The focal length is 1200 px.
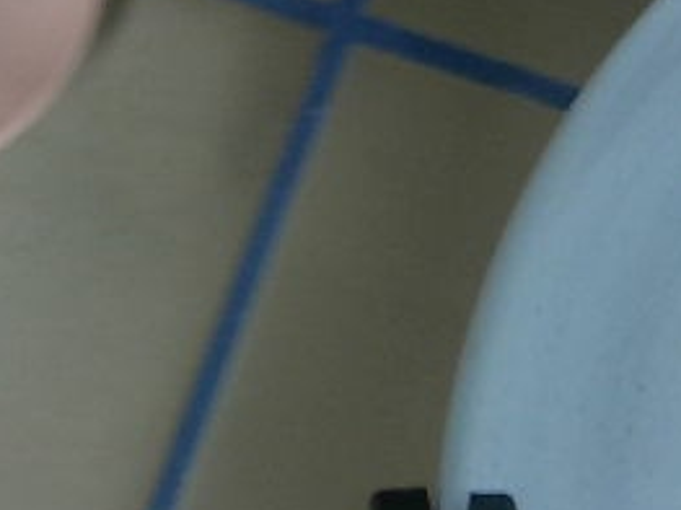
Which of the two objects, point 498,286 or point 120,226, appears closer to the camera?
point 498,286

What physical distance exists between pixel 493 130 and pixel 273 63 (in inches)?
3.31

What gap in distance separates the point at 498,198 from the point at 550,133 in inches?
1.20

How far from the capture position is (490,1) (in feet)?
1.384

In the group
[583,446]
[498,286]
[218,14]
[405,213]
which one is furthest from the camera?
[405,213]

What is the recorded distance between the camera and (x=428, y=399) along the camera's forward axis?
0.460 meters

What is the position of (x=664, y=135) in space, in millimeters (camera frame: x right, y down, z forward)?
(47, -17, 175)

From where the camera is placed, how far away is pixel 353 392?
456mm

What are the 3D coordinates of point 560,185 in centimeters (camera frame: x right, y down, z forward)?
(2.9, -0.9, 16.0)

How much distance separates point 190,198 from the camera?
1.405 feet

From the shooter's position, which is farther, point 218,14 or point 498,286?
point 218,14

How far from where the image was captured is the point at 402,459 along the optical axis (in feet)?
1.526

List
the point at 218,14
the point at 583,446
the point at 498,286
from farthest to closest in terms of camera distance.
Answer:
the point at 218,14, the point at 583,446, the point at 498,286

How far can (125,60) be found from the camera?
1.354 ft

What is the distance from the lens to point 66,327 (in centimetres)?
43.5

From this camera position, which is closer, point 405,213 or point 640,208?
point 640,208

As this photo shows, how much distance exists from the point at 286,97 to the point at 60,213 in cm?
8.9

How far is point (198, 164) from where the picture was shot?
42.5 centimetres

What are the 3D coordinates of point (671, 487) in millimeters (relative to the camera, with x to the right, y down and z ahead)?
(52, 36, 191)

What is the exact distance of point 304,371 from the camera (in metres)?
0.451

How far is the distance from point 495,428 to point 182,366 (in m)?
0.288

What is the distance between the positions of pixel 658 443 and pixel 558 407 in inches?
0.83

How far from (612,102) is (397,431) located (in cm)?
31.6
